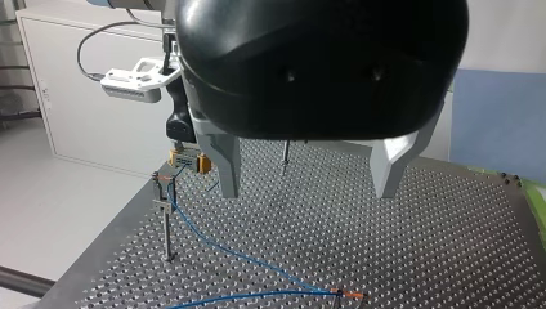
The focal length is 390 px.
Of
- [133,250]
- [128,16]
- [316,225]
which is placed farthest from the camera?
[128,16]

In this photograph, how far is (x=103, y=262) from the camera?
627 millimetres

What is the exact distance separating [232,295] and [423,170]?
590 millimetres

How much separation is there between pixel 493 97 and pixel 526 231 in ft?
2.039

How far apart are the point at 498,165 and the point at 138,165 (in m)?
1.510

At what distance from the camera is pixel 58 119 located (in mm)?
1850

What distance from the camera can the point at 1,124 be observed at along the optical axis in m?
2.138

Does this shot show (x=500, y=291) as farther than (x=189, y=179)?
No

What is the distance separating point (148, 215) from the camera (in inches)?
28.60

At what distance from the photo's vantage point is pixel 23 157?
196.1 cm

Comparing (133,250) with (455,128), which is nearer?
(133,250)

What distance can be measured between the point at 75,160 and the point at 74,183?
183 millimetres

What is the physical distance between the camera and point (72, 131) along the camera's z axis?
1.873m

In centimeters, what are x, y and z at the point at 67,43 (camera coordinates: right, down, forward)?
(-85.8, -49.3, 161.6)

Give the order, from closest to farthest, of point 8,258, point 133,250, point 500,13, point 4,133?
point 133,250 < point 500,13 < point 8,258 < point 4,133

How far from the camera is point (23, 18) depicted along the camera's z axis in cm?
160.0

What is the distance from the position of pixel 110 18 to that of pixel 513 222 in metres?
1.579

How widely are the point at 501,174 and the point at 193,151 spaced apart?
2.569 feet

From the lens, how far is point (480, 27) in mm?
1291

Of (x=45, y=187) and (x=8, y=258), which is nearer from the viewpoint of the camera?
(x=8, y=258)

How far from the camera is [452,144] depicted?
1244 millimetres

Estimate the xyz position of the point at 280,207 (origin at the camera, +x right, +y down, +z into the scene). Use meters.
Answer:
(0.008, 0.090, 0.785)

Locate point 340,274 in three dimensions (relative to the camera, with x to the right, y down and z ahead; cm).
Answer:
(10.8, 18.7, 65.6)
